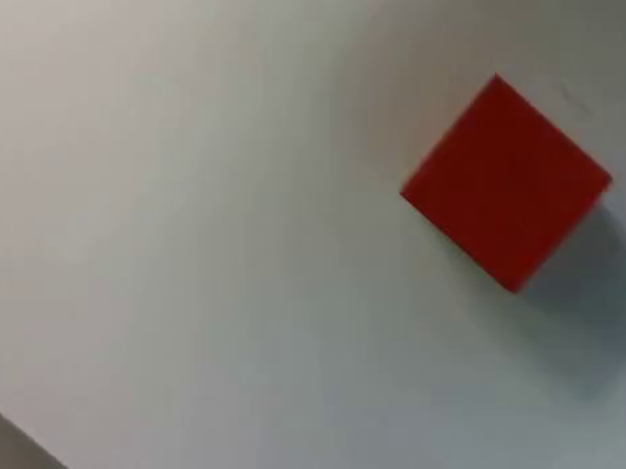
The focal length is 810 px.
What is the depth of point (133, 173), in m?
0.326
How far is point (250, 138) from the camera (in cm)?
31.9
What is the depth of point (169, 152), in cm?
32.3
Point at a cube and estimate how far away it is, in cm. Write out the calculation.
Location: (506, 181)
Edges: (446, 132), (565, 238)
Size in the image = √((565 − 446)² + (238 − 132)²) = 159 px
True size ≈ 5.1 cm
Distance from the camera = focal length × true size ÷ size in the image = 810 × 5.1 ÷ 159 = 26.0 cm
